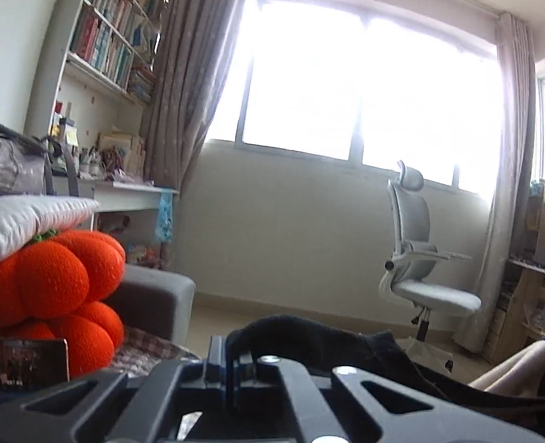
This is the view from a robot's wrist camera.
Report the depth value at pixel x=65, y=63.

Estimated at 114.8 centimeters.

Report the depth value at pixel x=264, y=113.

Estimated at 227.4 centimeters.

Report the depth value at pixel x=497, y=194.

Estimated at 207.9 centimeters.

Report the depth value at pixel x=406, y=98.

Estimated at 228.5 centimeters.

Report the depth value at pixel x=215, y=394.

Estimated at 9.0 centimeters.

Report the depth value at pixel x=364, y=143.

Estimated at 228.9 centimeters.

